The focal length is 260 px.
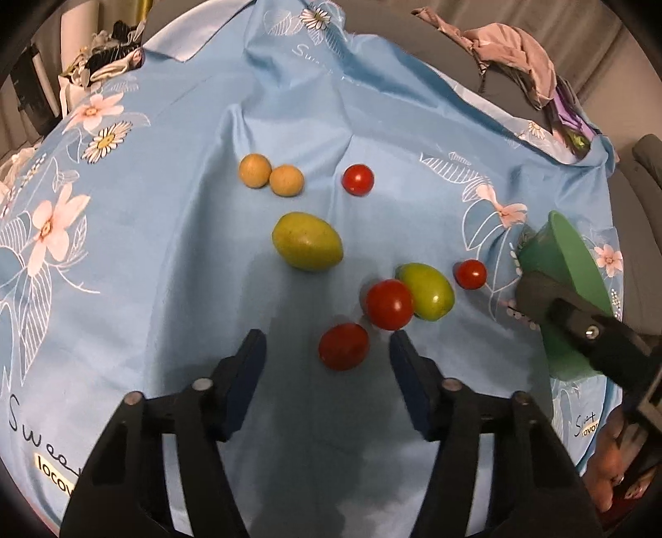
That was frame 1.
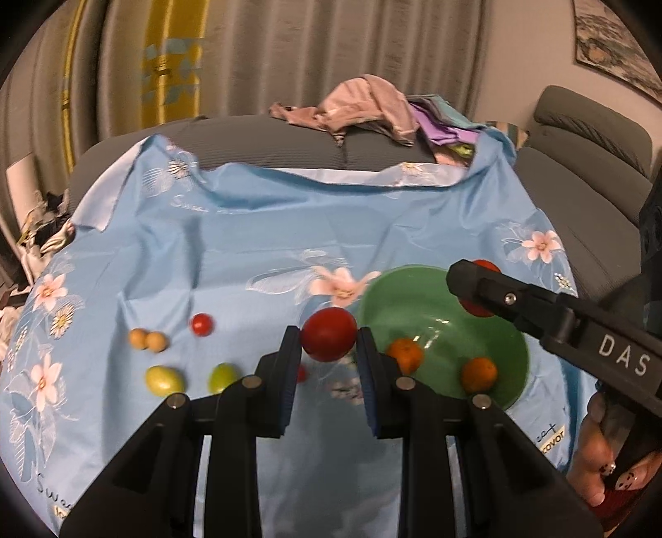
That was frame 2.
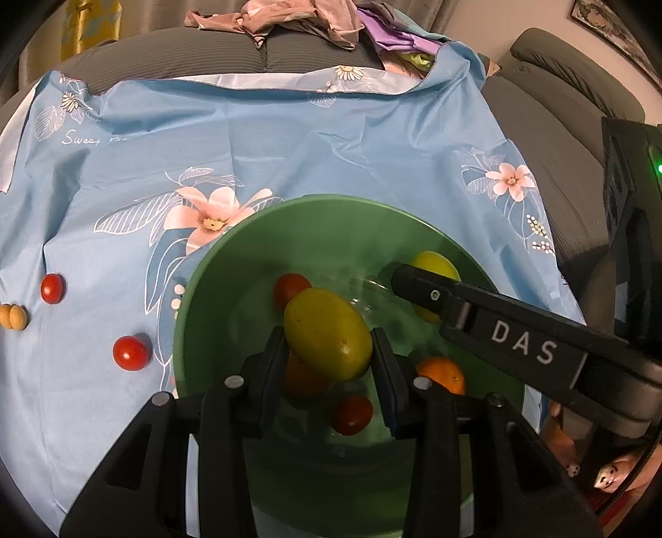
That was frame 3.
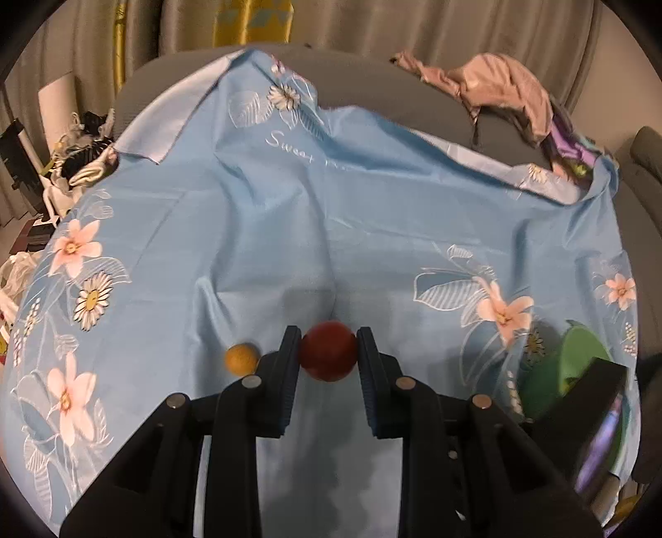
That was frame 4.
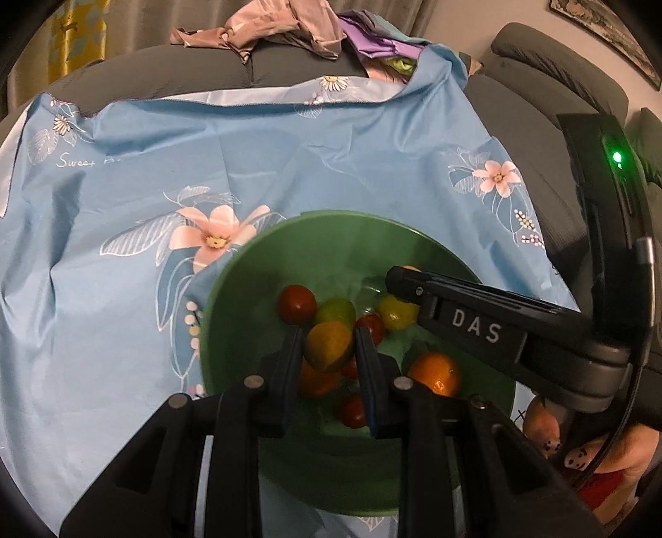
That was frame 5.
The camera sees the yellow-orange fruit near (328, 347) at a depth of 11.0 centimetres.
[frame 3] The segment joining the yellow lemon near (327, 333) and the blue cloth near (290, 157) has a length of 25.1 centimetres.
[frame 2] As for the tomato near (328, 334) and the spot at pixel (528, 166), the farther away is the spot at pixel (528, 166).
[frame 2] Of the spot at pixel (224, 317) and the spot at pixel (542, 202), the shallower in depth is the spot at pixel (224, 317).
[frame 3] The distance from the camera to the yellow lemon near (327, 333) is 9.7 centimetres.
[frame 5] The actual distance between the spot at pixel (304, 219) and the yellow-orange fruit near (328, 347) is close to 10.3 centimetres.
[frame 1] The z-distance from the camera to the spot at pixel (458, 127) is 40.9 centimetres.
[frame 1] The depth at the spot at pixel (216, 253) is 14.8 centimetres.
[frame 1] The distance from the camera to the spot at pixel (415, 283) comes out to 16.2 centimetres.
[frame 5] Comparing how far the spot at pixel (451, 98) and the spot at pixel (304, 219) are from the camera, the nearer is the spot at pixel (304, 219).
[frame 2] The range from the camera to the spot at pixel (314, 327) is 11.4 centimetres.
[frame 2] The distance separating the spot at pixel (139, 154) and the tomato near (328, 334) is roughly 59.0 centimetres.
